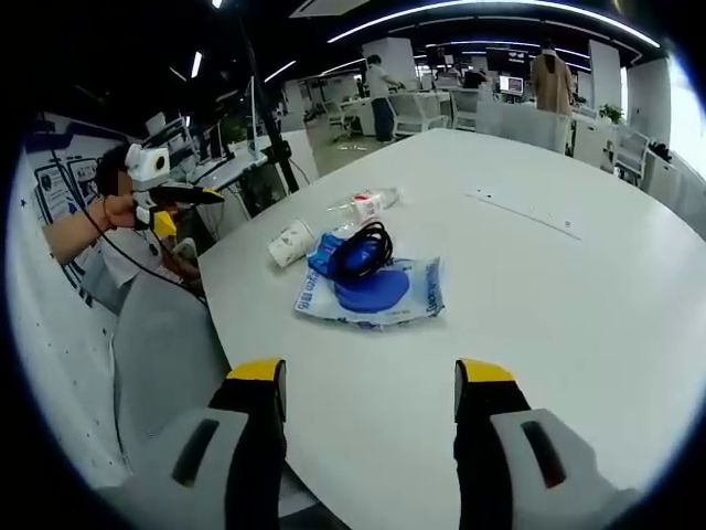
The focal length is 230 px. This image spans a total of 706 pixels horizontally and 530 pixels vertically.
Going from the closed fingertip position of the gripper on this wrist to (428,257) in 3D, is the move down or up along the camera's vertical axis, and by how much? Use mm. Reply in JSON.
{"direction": "up", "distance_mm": 56}

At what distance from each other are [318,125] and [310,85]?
1.148m

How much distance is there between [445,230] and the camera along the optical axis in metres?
0.411

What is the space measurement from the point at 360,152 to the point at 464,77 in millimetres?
1947

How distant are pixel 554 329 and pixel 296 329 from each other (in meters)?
0.360

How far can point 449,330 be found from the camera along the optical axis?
26.7cm

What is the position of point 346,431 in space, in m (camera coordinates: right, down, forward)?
(-0.019, 0.185, 0.199)

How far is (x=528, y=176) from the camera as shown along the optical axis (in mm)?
515

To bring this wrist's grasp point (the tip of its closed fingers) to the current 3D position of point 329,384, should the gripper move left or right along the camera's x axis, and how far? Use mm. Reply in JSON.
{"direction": "left", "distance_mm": 54}

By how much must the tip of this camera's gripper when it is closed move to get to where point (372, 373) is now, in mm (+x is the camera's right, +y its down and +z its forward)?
(-3, 79, 120)

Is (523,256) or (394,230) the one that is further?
(394,230)

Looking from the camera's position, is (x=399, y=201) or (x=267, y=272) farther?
(x=399, y=201)

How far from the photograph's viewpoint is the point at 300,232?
15.76 inches

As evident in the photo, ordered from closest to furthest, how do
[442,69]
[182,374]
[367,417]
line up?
[367,417] → [182,374] → [442,69]

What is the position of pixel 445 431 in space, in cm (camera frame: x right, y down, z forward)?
(8.2, 17.7, 17.9)

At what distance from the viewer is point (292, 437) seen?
19.7 cm

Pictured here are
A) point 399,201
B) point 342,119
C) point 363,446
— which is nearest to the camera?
point 363,446

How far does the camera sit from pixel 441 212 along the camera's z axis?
1.492 ft

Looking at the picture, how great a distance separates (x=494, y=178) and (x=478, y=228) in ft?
0.808

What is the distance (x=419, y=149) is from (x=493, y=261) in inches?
23.95

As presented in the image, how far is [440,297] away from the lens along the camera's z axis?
269 millimetres

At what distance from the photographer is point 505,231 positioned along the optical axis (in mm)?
375

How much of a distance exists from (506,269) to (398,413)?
0.846 ft

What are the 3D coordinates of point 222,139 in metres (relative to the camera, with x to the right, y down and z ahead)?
(-0.883, -0.732, 1.106)

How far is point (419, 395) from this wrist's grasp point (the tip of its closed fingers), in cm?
13.7

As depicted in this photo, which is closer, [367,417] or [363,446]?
[363,446]

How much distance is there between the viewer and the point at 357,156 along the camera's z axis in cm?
323.3
